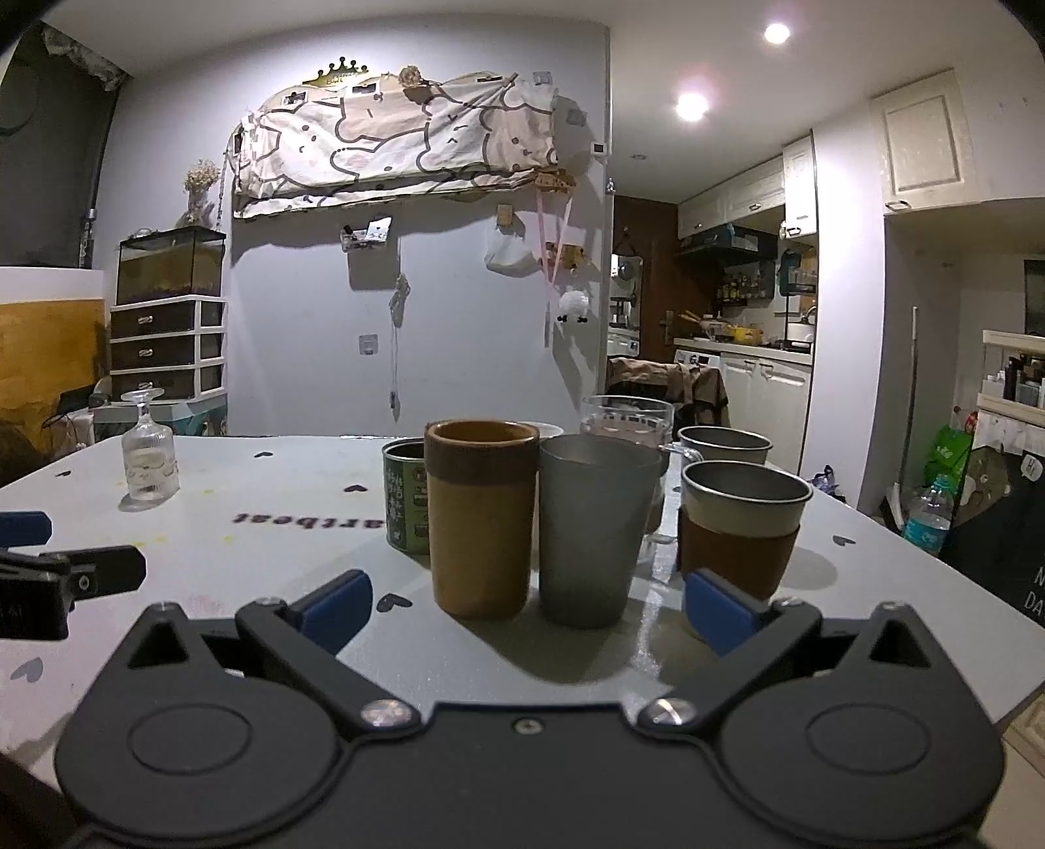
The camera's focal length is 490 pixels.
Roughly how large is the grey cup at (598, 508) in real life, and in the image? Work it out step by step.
Actual size ≈ 12.4 cm
Opposite edges: (592, 627), (602, 436)
Size in pixels = √((602 - 592)² + (627 - 436)²) = 191 px
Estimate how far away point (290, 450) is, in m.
0.661
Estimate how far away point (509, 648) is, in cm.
27.2
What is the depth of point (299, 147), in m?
1.059
